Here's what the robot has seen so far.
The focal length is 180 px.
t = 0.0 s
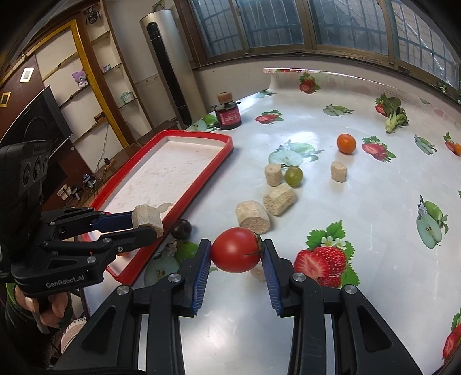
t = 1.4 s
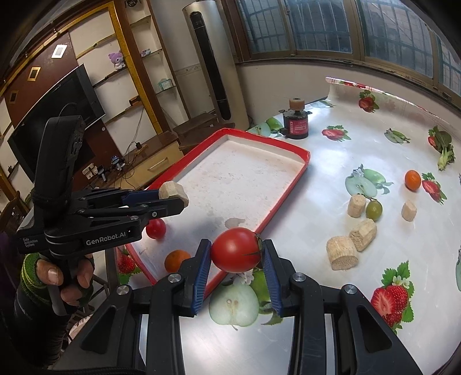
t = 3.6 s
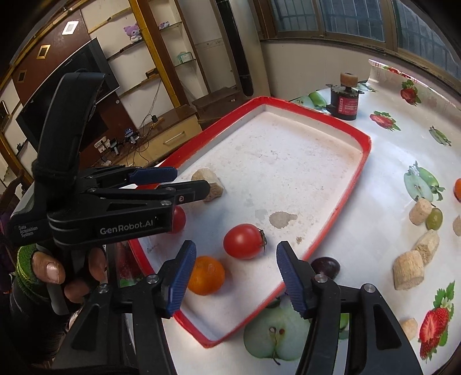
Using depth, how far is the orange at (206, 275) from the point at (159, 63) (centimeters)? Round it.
200
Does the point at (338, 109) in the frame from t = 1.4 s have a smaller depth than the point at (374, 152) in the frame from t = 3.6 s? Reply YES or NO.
NO
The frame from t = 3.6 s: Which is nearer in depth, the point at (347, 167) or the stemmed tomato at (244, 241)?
stemmed tomato at (244, 241)
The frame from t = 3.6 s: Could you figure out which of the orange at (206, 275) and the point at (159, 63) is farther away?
point at (159, 63)
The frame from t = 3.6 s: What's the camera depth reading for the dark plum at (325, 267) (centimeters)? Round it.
12
